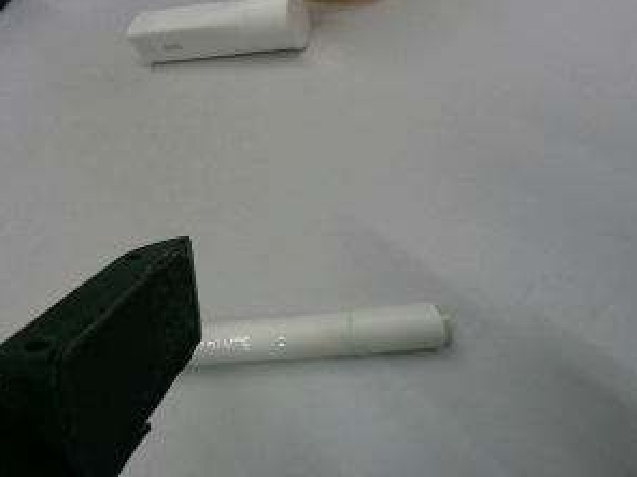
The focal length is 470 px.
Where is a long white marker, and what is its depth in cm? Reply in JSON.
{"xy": [405, 327], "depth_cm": 13.1}
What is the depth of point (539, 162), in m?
0.163
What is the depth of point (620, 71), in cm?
17.8
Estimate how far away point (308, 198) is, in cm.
17.5
